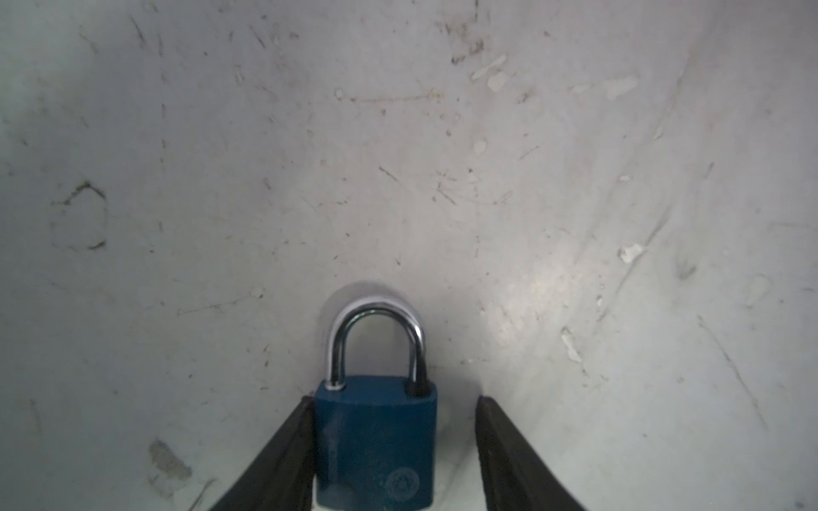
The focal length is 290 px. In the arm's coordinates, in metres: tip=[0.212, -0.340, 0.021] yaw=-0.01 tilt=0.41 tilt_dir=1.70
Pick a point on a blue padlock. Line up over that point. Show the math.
Blue padlock: at (376, 442)
Where the gripper would land: (399, 418)
Offset right in the image ≈ -0.006 m
Offset up in the image ≈ 0.000 m
Image right, in the arm's axes = (cos(yaw), sin(yaw)) = (cos(-0.01), sin(-0.01)) = (1.000, -0.010)
Image up, in the arm's axes = (-sin(yaw), cos(yaw)) = (0.010, 1.000)
Move = offset right × image right + offset up × image up = -0.006 × (1.000, -0.010) + 0.000 × (0.010, 1.000) = (-0.006, 0.000) m
Target = tip + move = (0.212, -0.340) + (-0.006, 0.000) = (0.206, -0.340) m
Length of the move = √((-0.006)² + 0.000²) = 0.006 m
Already lined up (within 0.02 m)? 0.006 < 0.02, so yes
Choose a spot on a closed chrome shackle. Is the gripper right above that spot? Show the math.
Closed chrome shackle: at (376, 310)
Where the gripper would land: (399, 418)
Offset right in the image ≈ -0.007 m
Offset up in the image ≈ 0.033 m
Image right, in the arm's axes = (cos(yaw), sin(yaw)) = (cos(-0.01), sin(-0.01)) = (1.000, -0.010)
Image up, in the arm's axes = (-sin(yaw), cos(yaw)) = (0.010, 1.000)
Move = offset right × image right + offset up × image up = -0.007 × (1.000, -0.010) + 0.033 × (0.010, 1.000) = (-0.007, 0.033) m
Target = tip + move = (0.212, -0.340) + (-0.007, 0.033) = (0.205, -0.307) m
Length of the move = √((-0.007)² + 0.033²) = 0.034 m
Lined up (within 0.02 m)? 0.034 ≥ 0.02, so no
